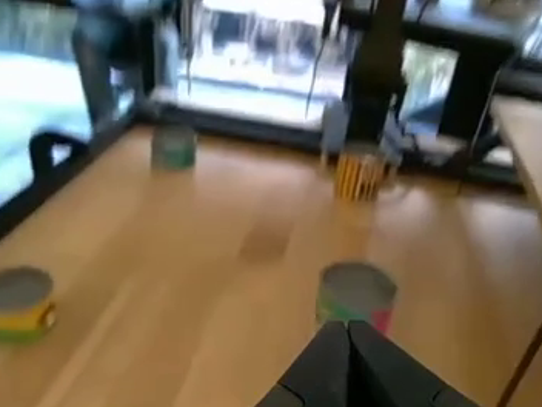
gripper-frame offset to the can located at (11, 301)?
left 9.6 in, down 4.7 in, forward 10.6 in
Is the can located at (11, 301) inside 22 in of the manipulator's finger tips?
yes
